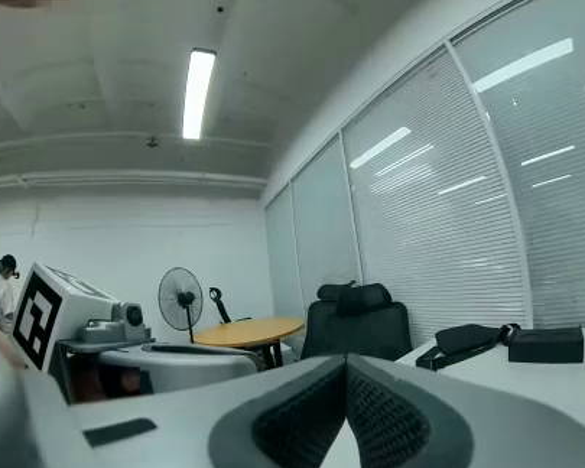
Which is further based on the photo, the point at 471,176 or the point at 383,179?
the point at 383,179

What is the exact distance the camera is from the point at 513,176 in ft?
2.027

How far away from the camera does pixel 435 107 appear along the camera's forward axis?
0.967 m

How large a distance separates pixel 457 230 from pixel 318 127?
170.6 cm

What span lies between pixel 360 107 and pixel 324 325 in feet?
5.196

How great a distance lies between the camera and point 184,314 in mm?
2575

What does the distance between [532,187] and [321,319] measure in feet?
4.744

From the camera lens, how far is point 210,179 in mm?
3144

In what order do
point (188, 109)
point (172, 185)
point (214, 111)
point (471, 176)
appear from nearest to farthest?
point (471, 176), point (188, 109), point (214, 111), point (172, 185)

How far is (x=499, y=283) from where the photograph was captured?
0.664 metres

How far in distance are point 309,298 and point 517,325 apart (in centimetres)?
190.9

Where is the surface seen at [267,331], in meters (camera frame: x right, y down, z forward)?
(-0.215, 0.759, 1.649)

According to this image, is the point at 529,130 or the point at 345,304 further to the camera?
the point at 345,304

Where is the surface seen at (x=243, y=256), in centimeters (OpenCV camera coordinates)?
(-76.9, 34.1, 345.0)

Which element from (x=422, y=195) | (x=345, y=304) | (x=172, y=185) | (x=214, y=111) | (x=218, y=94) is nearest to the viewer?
(x=422, y=195)

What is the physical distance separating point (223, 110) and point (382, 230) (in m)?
2.863

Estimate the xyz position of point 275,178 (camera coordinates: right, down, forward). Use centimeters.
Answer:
(-25.9, -79.2, 315.0)

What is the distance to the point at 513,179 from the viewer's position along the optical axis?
24.38 inches

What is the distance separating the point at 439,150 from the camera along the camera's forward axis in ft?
3.148

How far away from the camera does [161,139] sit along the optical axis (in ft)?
8.076

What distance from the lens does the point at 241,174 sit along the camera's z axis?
3.587 meters

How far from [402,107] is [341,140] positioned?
0.626m

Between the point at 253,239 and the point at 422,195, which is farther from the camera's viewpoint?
the point at 253,239
